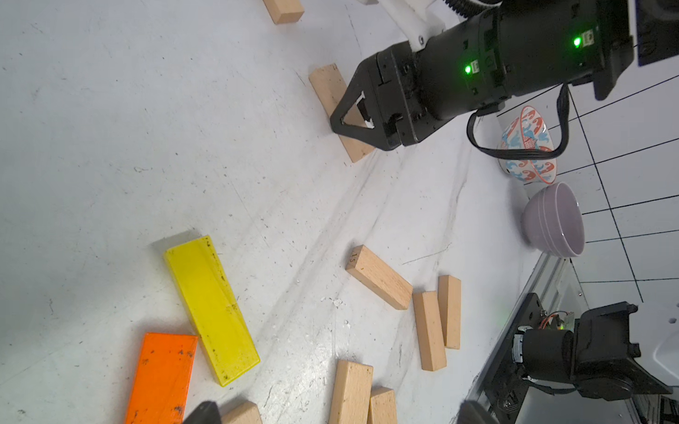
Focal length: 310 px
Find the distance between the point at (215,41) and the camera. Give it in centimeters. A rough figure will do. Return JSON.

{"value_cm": 26}

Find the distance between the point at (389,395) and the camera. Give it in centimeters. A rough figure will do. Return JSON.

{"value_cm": 27}

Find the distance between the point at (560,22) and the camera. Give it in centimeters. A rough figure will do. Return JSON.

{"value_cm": 18}

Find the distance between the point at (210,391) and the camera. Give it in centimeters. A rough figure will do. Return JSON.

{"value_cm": 20}

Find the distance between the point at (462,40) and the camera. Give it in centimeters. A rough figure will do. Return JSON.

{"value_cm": 22}

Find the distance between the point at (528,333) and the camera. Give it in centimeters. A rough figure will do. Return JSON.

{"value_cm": 42}

